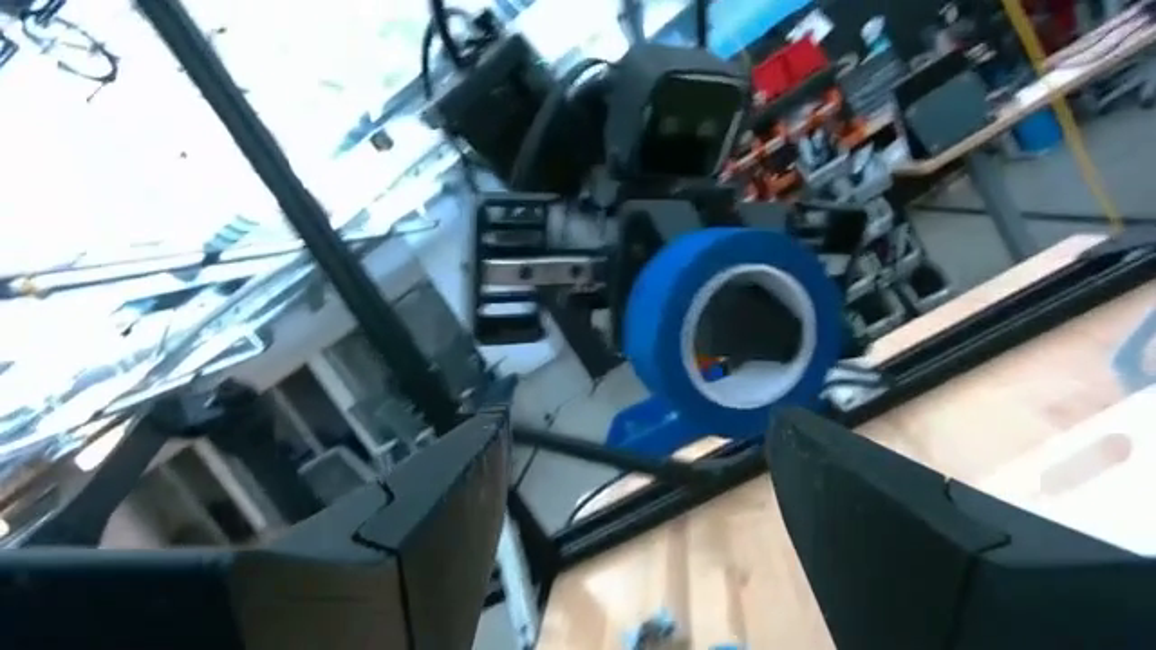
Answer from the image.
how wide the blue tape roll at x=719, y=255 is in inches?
Roughly 2.6 inches.
